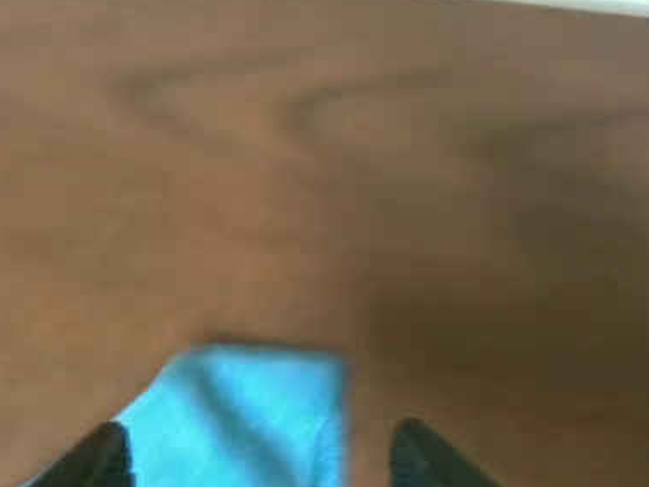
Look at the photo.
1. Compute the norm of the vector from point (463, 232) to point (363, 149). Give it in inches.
Close to 2.5 inches.
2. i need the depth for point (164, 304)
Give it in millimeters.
246 millimeters from the camera.
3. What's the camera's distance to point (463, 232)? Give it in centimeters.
27.4 centimeters.
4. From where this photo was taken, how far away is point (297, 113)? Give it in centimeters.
Its depth is about 29.6 centimeters.
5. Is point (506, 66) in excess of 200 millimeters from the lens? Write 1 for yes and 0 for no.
1
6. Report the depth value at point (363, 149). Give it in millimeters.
289 millimeters.
